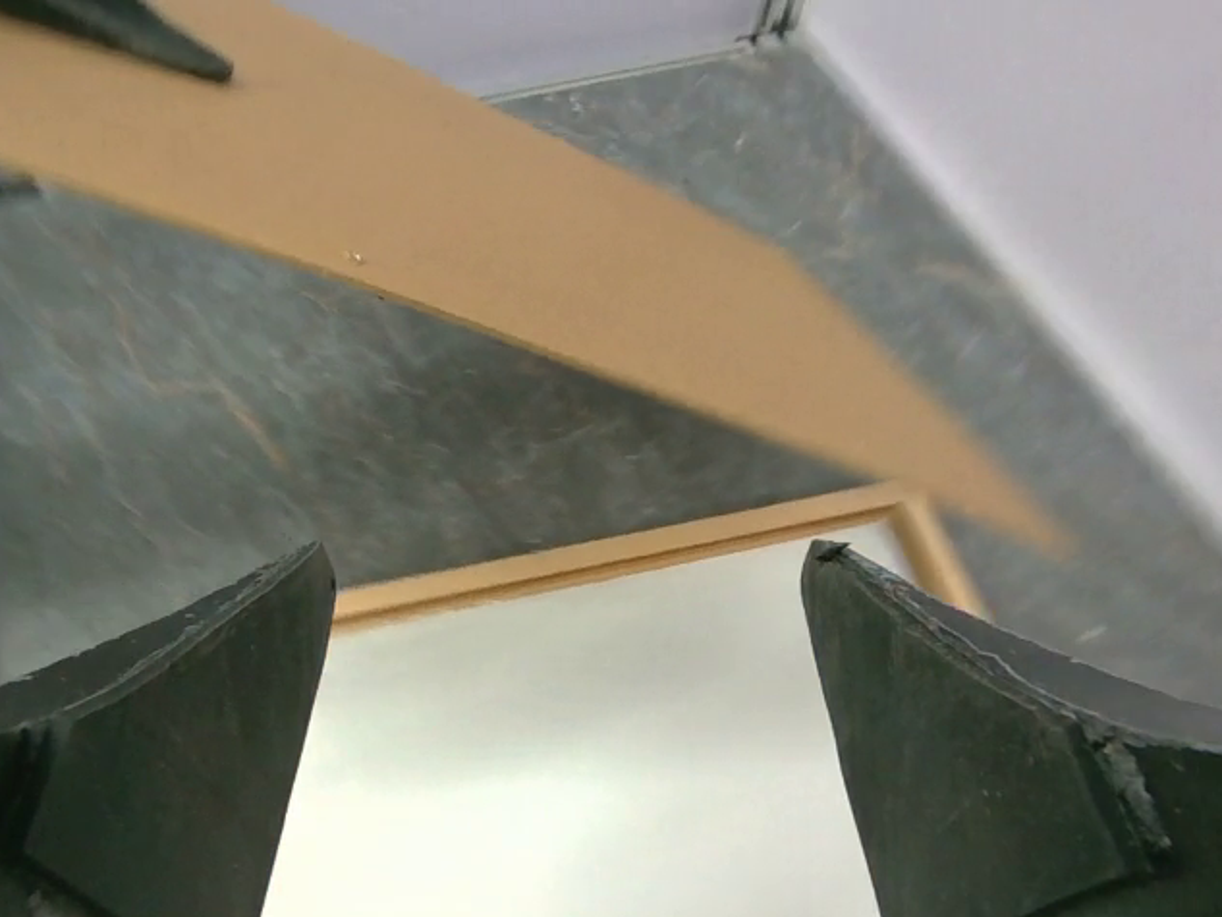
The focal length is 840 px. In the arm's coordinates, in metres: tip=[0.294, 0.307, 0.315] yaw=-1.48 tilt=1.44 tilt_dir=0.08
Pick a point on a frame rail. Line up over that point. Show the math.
Frame rail: pixel (611, 560)
Spot straight below the gripper: (522, 828)
Error right in the picture ≈ 0.045 m
Error up in the picture ≈ 0.137 m
Picture right, in the arm's axes = (cos(yaw), sin(yaw)) = (cos(-1.48), sin(-1.48)) = (0.091, -0.996)
Picture up, in the arm's axes = (-sin(yaw), cos(yaw)) = (0.996, 0.091)
Move = error right × picture right + error up × picture up = 0.045 × (0.091, -0.996) + 0.137 × (0.996, 0.091) = (0.141, -0.032) m
Target = tip + move = (0.294, 0.307) + (0.141, -0.032) = (0.435, 0.275) m
Distance to move = √(0.141² + (-0.032)²) = 0.145 m
Lined up already (within 0.02 m)? 0.145 ≥ 0.02, so no
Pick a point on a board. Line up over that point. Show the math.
Board: pixel (437, 213)
Spot straight below the gripper: (522, 828)
Error right in the picture ≈ -0.039 m
Error up in the picture ≈ 0.155 m
Picture right, in the arm's axes = (cos(yaw), sin(yaw)) = (cos(-1.48), sin(-1.48)) = (0.091, -0.996)
Picture up, in the arm's axes = (-sin(yaw), cos(yaw)) = (0.996, 0.091)
Move = error right × picture right + error up × picture up = -0.039 × (0.091, -0.996) + 0.155 × (0.996, 0.091) = (0.151, 0.053) m
Target = tip + move = (0.294, 0.307) + (0.151, 0.053) = (0.445, 0.360) m
Distance to move = √(0.151² + 0.053²) = 0.160 m
Lined up already (within 0.02 m)? 0.160 ≥ 0.02, so no
